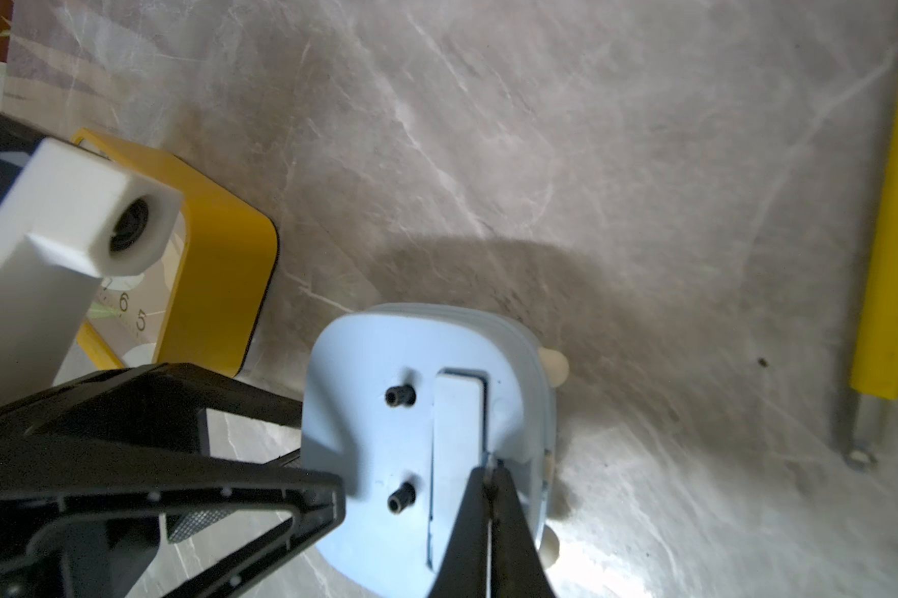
### If fog creeps into the image from the top edge, which of the yellow clock at pixel (210, 251) or the long lid at pixel (458, 437) is swallowed first?
the yellow clock

### If the camera's near clipping plane were pushed steadily outward, which of the yellow clock at pixel (210, 251) or the long lid at pixel (458, 437) would get clipped first?
the long lid

### Suppose a lens blur is added that grows stronger with distance from the camera. Which of the long lid at pixel (458, 437) or the yellow clock at pixel (210, 251) would be more blurred?
the yellow clock

### From the viewpoint of someone facing the lens, which side is the long lid at pixel (458, 437) on when compared to the yellow clock at pixel (210, 251), left or right?
left

### Looking through the wrist camera, on which side of the gripper would you not find the yellow clock at pixel (210, 251): right or left?
right

